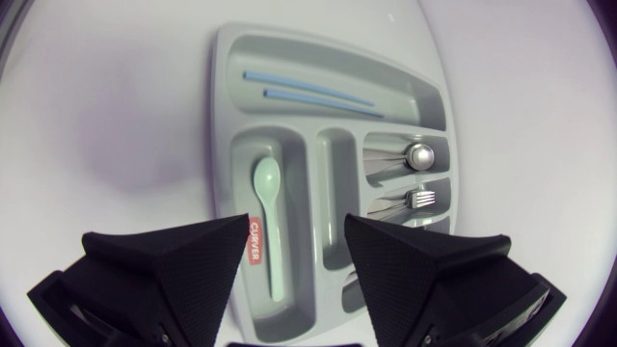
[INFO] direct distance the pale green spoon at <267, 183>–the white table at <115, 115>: 143 millimetres
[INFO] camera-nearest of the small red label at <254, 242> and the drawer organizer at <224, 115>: The drawer organizer
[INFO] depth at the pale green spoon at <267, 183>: 186 millimetres
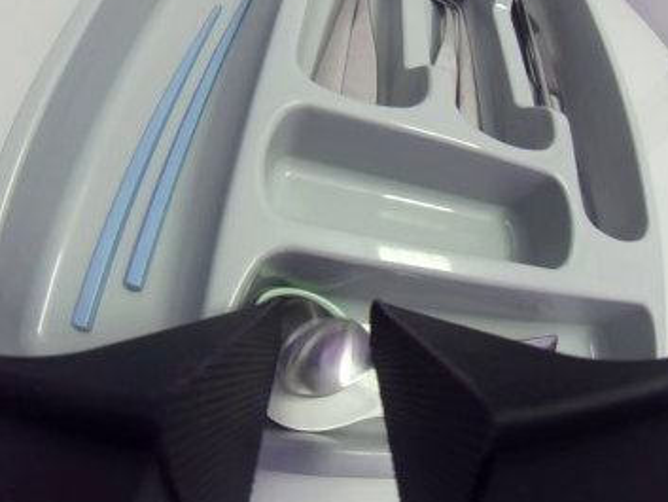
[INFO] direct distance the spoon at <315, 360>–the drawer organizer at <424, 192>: 91 millimetres
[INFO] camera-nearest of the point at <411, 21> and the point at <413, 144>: The point at <413, 144>
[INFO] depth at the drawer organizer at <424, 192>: 179 millimetres
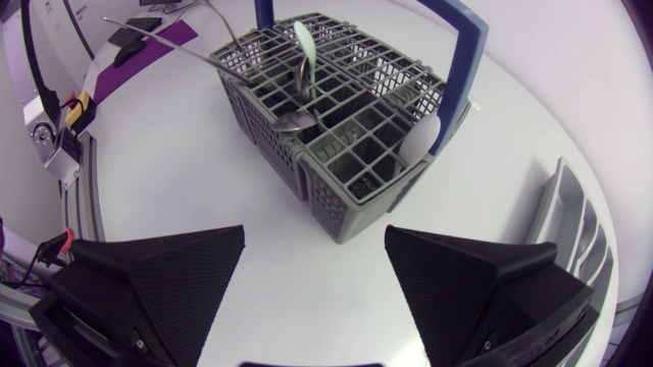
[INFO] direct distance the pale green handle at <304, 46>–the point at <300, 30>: 12 millimetres
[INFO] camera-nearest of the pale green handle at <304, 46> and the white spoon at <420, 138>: The white spoon
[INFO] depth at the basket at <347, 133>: 150 millimetres
